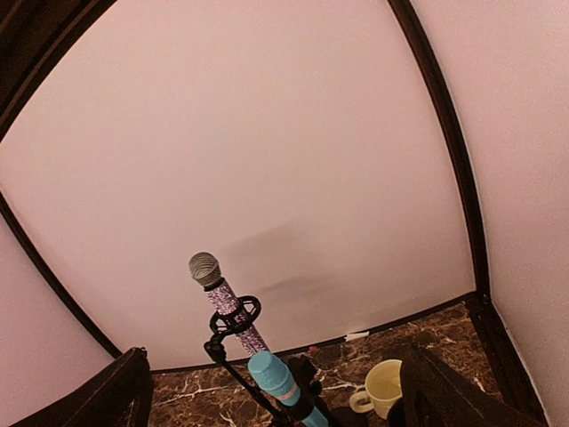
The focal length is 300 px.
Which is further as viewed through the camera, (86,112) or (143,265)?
(143,265)

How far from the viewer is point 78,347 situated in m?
0.842

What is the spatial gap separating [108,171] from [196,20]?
387 mm

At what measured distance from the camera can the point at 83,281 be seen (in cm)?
82.6

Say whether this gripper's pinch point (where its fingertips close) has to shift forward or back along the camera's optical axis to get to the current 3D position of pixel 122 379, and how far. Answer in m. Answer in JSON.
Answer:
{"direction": "back", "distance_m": 0.021}

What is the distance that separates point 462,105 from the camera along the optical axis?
0.418 m

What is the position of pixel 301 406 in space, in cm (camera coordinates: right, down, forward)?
(3.5, 26.6, 36.3)

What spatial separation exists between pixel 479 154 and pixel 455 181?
10.4cm

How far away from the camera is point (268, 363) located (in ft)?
1.117

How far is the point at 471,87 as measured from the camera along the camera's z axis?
0.357 meters

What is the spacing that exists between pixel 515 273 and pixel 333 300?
40.6 cm

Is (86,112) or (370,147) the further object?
(86,112)

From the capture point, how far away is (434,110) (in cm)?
48.1

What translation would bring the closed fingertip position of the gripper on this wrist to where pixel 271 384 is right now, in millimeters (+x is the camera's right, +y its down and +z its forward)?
(-6, 158, 242)

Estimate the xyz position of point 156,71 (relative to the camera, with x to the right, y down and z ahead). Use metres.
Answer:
(-0.234, -0.278, 0.518)

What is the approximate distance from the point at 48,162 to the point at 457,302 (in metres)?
1.105

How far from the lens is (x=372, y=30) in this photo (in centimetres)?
43.7

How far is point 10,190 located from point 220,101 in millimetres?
795

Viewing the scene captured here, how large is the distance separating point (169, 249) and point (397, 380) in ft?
1.901

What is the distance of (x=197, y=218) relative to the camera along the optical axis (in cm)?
64.8

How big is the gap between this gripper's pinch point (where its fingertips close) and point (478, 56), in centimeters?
41.1

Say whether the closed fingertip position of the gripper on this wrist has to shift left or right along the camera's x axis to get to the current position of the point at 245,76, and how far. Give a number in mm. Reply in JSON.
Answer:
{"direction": "left", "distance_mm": 55}

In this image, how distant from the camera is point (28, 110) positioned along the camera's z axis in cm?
59.5

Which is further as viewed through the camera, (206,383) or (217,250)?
(206,383)

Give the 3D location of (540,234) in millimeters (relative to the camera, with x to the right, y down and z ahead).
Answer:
(352, 27, 300)

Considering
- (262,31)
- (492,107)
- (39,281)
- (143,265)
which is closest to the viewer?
(492,107)

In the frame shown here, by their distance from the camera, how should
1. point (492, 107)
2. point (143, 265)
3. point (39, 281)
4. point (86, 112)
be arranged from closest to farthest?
point (492, 107) → point (86, 112) → point (143, 265) → point (39, 281)
